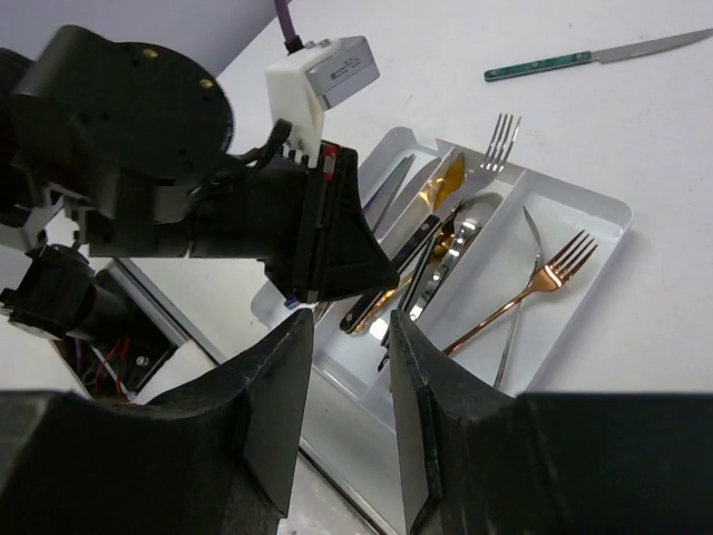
<question>Does the copper fork lie left or right of the jaws?
A: right
B: left</question>
<answer>A: right</answer>
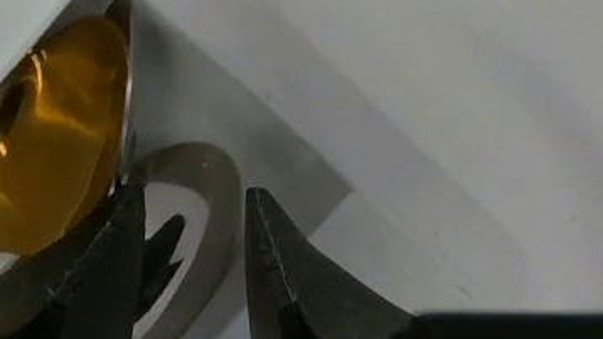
<question>Does the gold spoon lie left or right of the jaws?
A: right
B: left</question>
<answer>B: left</answer>
